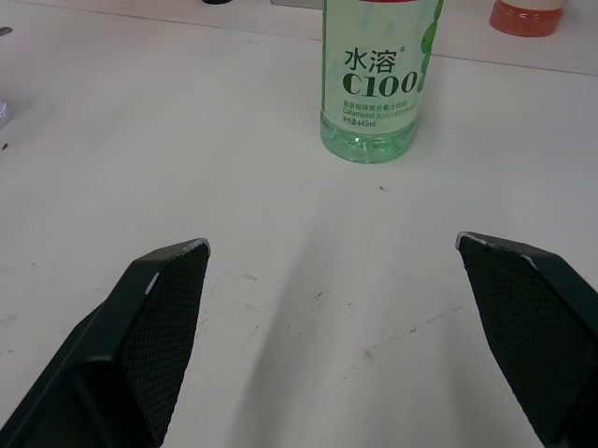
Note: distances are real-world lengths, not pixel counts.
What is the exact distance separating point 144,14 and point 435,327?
0.441 m

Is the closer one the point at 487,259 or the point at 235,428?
the point at 487,259

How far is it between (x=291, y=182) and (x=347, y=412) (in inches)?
5.04

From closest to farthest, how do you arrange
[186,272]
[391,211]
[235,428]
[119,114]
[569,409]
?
[569,409] < [186,272] < [235,428] < [391,211] < [119,114]

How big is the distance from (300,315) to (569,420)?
0.109 meters

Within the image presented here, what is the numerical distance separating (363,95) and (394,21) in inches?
1.65

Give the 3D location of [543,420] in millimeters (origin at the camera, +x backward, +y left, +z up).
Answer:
(-69, -46, -38)

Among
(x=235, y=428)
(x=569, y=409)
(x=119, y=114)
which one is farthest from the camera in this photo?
(x=119, y=114)

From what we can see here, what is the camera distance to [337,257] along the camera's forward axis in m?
0.181

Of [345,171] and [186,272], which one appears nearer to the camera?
[186,272]

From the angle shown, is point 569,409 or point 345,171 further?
point 345,171

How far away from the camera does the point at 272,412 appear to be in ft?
0.442

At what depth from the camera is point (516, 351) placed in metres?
0.077

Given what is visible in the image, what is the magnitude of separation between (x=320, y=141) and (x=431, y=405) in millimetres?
169

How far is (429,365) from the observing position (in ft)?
0.470

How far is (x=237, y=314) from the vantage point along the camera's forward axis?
16.2 cm

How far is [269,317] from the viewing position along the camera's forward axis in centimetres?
16.0

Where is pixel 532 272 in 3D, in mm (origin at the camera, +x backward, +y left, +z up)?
(-72, -46, -10)

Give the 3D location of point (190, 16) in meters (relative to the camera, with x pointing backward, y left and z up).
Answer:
(-0.404, 0.121, 0.225)

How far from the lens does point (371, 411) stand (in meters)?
0.134

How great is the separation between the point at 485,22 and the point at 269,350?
396mm

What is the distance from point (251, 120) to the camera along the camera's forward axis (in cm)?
26.3

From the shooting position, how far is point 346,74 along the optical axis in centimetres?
20.1
